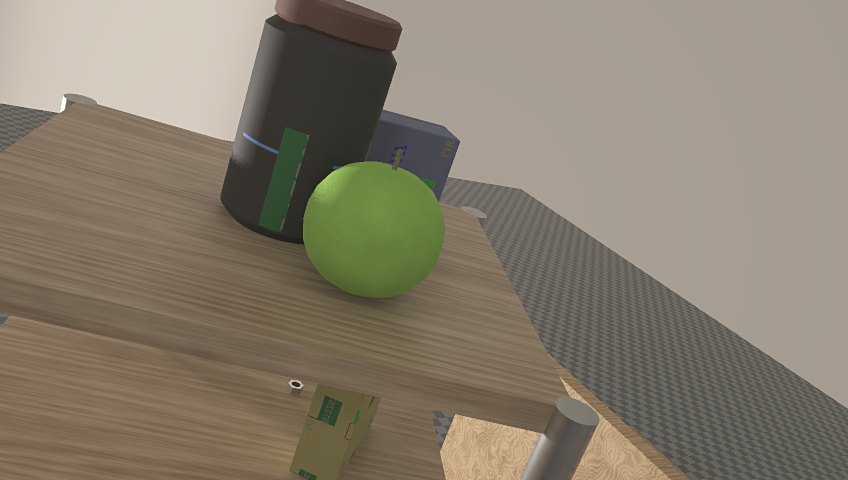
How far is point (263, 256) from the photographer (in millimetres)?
386

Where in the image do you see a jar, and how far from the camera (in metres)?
(307,109), 0.381 metres

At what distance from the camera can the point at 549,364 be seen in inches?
14.94

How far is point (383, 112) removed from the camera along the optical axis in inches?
19.73

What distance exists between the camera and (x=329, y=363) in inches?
12.62

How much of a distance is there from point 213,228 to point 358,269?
9.5 centimetres

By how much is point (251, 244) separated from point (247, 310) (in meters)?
0.072

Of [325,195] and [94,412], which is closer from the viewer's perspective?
[325,195]

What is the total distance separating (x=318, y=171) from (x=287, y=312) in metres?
0.088

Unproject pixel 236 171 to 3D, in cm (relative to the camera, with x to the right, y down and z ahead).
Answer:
(-10.0, -3.6, 40.5)

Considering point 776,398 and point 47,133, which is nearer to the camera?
point 47,133

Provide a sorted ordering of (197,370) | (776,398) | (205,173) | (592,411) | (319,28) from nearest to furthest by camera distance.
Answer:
1. (592,411)
2. (319,28)
3. (205,173)
4. (197,370)
5. (776,398)

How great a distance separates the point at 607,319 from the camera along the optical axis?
4.395 m

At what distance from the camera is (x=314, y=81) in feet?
1.235

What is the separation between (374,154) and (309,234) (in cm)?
13.8

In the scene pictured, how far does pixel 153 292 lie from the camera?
31.7 cm

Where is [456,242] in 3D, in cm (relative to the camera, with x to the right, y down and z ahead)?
(2.2, 0.2, 50.7)

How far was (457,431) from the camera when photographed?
0.922 metres
